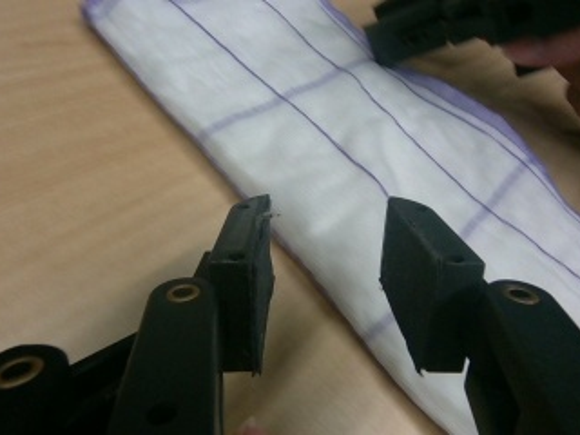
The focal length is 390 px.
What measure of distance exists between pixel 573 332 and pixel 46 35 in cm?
21.9

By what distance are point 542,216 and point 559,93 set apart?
0.429ft

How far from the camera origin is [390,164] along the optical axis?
175 mm

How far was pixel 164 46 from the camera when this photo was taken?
0.619 feet

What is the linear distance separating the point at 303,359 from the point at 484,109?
17.1 centimetres

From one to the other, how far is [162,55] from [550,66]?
17.7 cm

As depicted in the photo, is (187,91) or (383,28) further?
(383,28)

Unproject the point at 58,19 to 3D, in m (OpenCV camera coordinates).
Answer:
(-0.110, -0.094, 0.186)

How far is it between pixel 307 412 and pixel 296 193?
80 mm

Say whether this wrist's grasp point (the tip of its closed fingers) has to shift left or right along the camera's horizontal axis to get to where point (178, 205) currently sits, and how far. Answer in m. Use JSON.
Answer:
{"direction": "left", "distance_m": 0.051}

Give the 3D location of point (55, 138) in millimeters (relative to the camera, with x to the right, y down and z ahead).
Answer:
(-88, -30, 147)

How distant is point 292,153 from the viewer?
0.553ft

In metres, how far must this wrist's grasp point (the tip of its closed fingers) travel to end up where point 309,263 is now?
0.03

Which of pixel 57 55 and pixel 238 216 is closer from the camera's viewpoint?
pixel 238 216

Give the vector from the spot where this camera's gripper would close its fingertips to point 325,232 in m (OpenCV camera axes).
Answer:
(0.003, -0.002, 0.036)

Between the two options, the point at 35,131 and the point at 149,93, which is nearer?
the point at 35,131

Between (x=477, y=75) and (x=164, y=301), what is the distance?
0.25 m

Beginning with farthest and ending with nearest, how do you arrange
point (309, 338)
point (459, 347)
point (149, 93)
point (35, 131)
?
point (149, 93)
point (35, 131)
point (309, 338)
point (459, 347)

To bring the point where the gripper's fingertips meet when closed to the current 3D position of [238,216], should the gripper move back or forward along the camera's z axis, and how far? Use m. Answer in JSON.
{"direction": "back", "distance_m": 0.021}

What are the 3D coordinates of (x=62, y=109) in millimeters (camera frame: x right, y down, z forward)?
(-91, -43, 156)

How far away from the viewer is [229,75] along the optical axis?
0.616ft

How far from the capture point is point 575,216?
0.610 feet

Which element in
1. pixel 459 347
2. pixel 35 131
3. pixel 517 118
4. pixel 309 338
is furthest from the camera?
pixel 517 118

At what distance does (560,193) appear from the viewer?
0.20 m

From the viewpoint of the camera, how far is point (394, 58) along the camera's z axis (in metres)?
0.21

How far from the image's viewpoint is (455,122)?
0.663 feet

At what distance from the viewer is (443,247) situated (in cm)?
7.6
